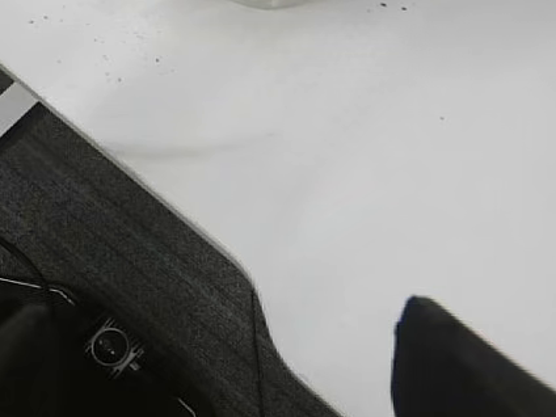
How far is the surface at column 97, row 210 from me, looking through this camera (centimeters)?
107.7

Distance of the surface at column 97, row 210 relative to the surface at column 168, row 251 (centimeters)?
14.5

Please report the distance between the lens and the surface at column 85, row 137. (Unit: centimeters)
35.1

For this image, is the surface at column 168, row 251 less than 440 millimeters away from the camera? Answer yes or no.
no

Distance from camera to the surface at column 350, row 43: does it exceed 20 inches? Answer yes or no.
no

